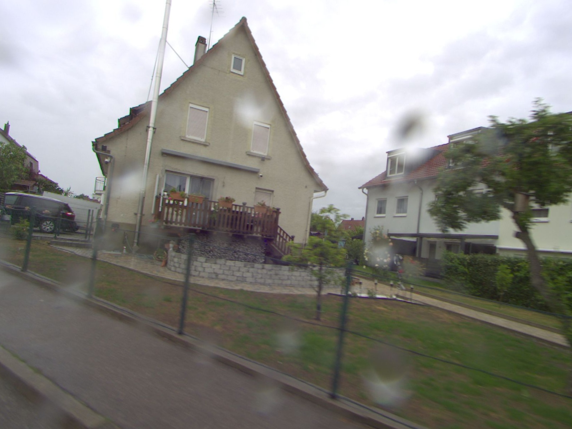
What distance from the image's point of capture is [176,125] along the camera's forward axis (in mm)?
13897

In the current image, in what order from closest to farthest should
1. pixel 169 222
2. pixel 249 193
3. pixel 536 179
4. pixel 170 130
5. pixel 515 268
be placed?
pixel 536 179 < pixel 169 222 < pixel 515 268 < pixel 170 130 < pixel 249 193

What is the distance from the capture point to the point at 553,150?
15.1 ft

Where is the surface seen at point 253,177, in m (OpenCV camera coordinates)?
(-1.39, -1.54, 15.20)

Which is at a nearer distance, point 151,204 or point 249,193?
point 151,204

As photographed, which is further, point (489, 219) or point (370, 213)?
point (370, 213)

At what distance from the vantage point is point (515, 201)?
513cm

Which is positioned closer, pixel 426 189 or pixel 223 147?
pixel 223 147

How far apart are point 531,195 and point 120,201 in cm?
1251

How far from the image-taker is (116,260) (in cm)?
1073

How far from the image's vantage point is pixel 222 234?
1286 cm

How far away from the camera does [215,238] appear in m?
12.0

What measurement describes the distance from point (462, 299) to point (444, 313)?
146 inches

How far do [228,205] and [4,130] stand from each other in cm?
5700

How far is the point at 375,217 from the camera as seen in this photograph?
25296mm

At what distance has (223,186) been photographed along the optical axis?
1466 cm

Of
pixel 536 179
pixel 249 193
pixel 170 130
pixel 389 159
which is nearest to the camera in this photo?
pixel 536 179

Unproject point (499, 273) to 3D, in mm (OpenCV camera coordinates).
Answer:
(7822, 2071, 12800)

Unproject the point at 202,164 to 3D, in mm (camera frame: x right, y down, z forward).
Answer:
(-3350, -1910, 14310)

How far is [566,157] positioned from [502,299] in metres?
9.48

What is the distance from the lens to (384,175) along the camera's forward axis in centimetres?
2620

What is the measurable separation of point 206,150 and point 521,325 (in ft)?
39.1

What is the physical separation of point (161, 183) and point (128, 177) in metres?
1.17
